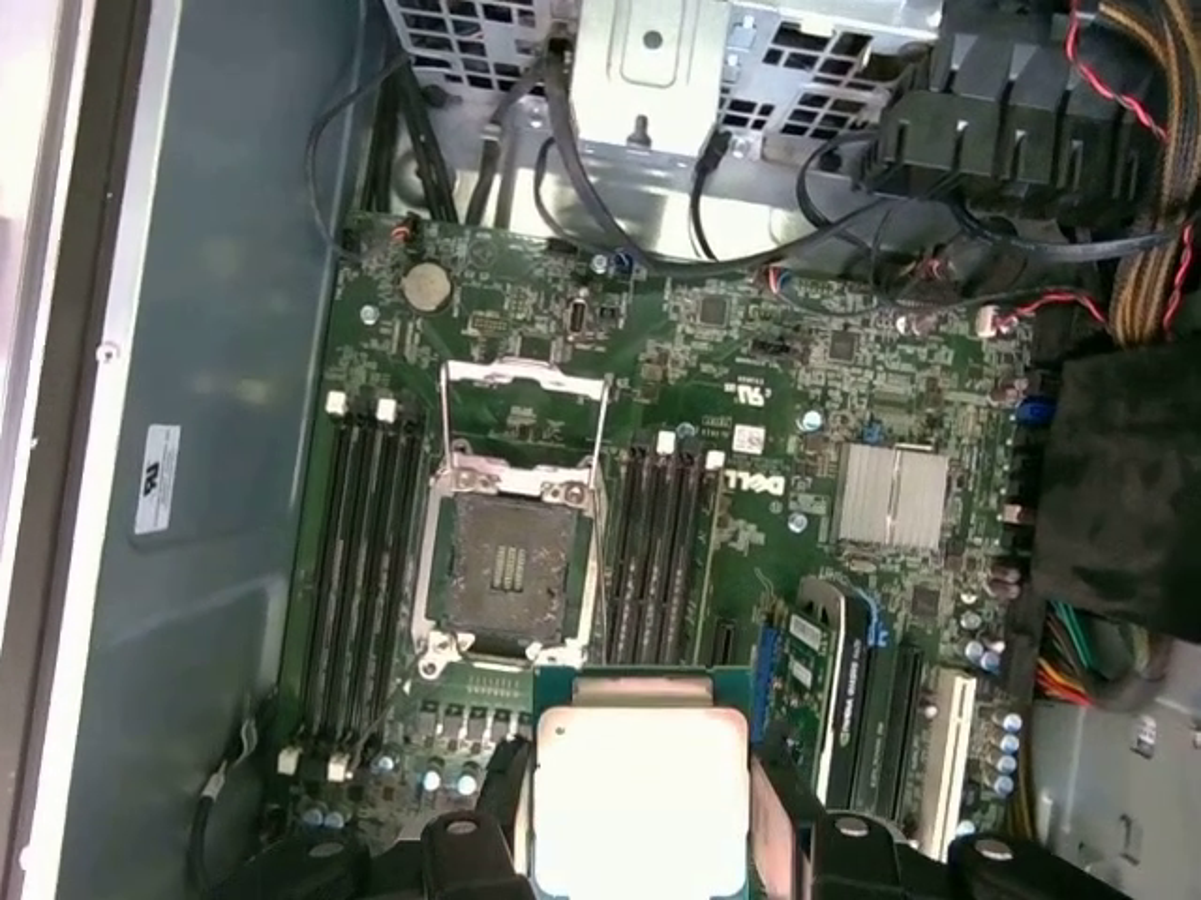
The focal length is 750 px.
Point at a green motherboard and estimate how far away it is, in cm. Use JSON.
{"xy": [770, 497], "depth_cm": 32.5}
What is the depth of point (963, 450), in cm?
32.7
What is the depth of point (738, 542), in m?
0.324
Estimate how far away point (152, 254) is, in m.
0.183
